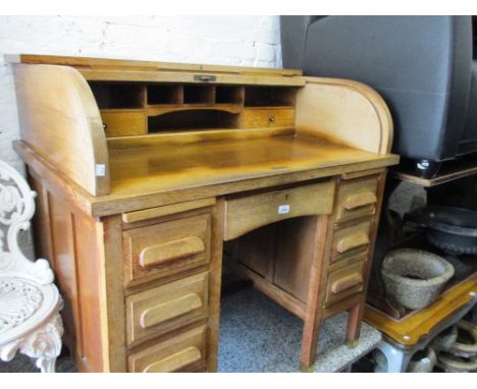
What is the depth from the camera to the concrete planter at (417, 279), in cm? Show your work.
Edge pixels: (380, 273), (454, 273)
True span across the line of sight ≈ 31.0 cm
Span in pixels = 454 − 380 = 74 px
Focal length ≈ 420 px
Distance = focal length × true span ÷ span in pixels = 420 × 31.0 ÷ 74 = 175.9 cm
